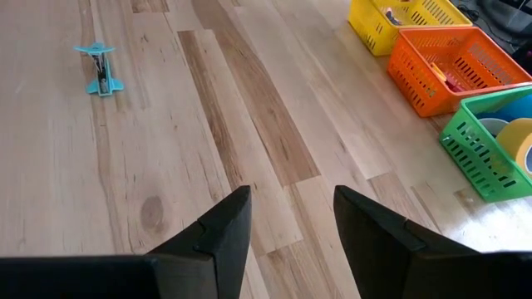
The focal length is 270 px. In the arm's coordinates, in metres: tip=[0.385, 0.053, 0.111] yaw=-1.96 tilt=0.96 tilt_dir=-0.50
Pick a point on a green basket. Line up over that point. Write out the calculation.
Green basket: at (501, 182)
Going straight down, the gripper lands at: (262, 259)
Error right in the image ≈ 0.234 m
Error up in the image ≈ 0.074 m
Image right, in the arm's axes = (cos(yaw), sin(yaw)) = (cos(-1.96), sin(-1.96)) = (-0.379, -0.925)
Image up, in the arm's axes = (-sin(yaw), cos(yaw)) = (0.925, -0.379)
Move = error right × image right + error up × image up = 0.234 × (-0.379, -0.925) + 0.074 × (0.925, -0.379) = (-0.020, -0.244) m
Target = tip + move = (0.385, 0.053) + (-0.020, -0.244) = (0.365, -0.191) m
Length of the move = √((-0.020)² + (-0.244)²) = 0.245 m
Lined up already (within 0.02 m)? 0.245 ≥ 0.02, so no
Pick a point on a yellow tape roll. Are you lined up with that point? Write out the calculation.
Yellow tape roll: at (514, 137)
Going straight down, the gripper lands at: (262, 259)
Error right in the image ≈ 0.230 m
Error up in the image ≈ 0.103 m
Image right, in the arm's axes = (cos(yaw), sin(yaw)) = (cos(-1.96), sin(-1.96)) = (-0.379, -0.925)
Image up, in the arm's axes = (-sin(yaw), cos(yaw)) = (0.925, -0.379)
Move = error right × image right + error up × image up = 0.230 × (-0.379, -0.925) + 0.103 × (0.925, -0.379) = (0.008, -0.252) m
Target = tip + move = (0.385, 0.053) + (0.008, -0.252) = (0.393, -0.199) m
Length of the move = √(0.008² + (-0.252)²) = 0.252 m
Lined up (within 0.02 m)? 0.252 ≥ 0.02, so no
